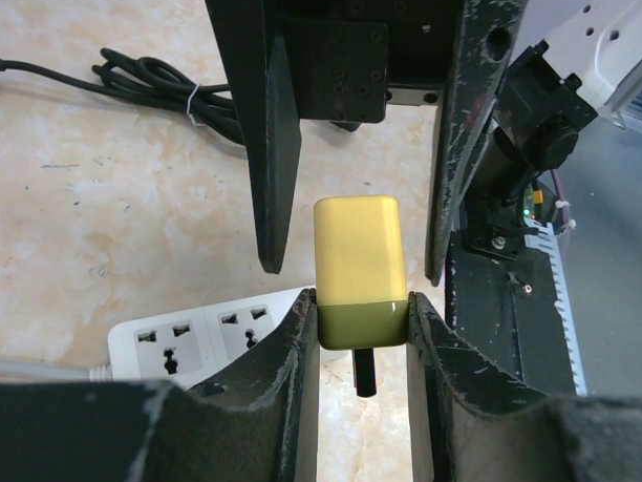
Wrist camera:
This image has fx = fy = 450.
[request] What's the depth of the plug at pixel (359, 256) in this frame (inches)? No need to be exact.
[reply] Approx. 5 in.
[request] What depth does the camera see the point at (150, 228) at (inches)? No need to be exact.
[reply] Approx. 14 in.
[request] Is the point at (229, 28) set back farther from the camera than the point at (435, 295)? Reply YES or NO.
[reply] NO.
